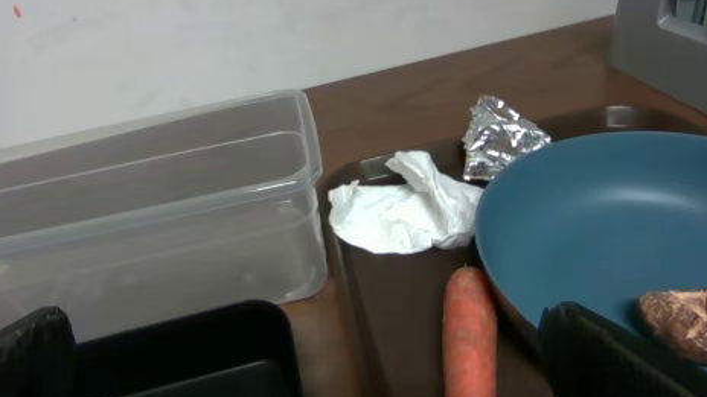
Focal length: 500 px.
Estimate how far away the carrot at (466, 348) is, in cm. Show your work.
True size ≈ 2.5 cm
Endpoints: (444, 348), (495, 348)
Apparent size = 495 - 444 = 51 px
Distance from the camera = focal length * true size / apparent size = 500 * 2.5 / 51 = 24.5 cm
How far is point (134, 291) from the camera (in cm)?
30.1
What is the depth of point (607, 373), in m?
0.076
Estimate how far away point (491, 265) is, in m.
0.268
